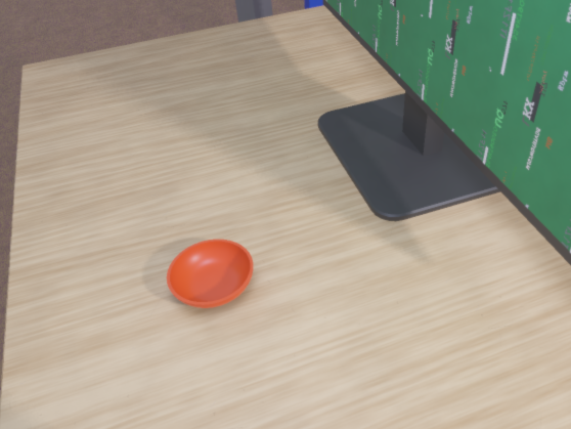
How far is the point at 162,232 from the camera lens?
579 millimetres

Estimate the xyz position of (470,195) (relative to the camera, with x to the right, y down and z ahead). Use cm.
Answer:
(19.9, -2.1, 56.4)

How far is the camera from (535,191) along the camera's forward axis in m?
0.413

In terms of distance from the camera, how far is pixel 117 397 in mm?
442

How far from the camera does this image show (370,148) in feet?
2.096

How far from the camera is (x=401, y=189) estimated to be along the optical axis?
58.0 cm

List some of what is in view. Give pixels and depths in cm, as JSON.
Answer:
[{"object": "monitor", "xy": [516, 54], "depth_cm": 39.3}, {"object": "bowl", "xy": [210, 273], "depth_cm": 52.5}]

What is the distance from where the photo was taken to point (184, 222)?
0.588m

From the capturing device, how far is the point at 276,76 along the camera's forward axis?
808mm

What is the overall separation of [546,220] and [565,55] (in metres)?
0.129

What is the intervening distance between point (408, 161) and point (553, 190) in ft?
0.769

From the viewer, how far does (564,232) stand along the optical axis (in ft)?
1.287

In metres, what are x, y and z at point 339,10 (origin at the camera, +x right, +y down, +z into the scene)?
(0.075, -0.281, 0.736)
